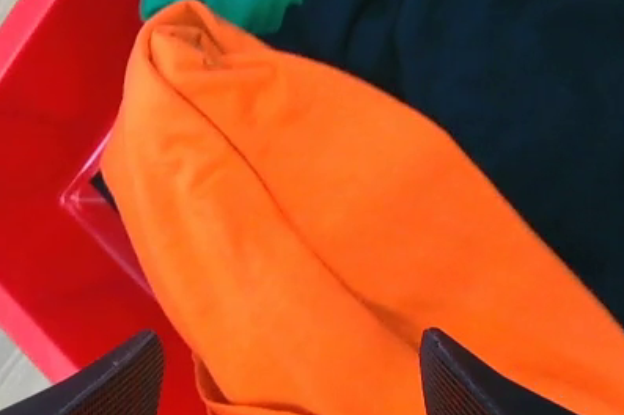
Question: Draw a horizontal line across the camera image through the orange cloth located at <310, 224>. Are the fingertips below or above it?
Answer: below

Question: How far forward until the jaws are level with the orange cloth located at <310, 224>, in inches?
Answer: about 2.5 inches

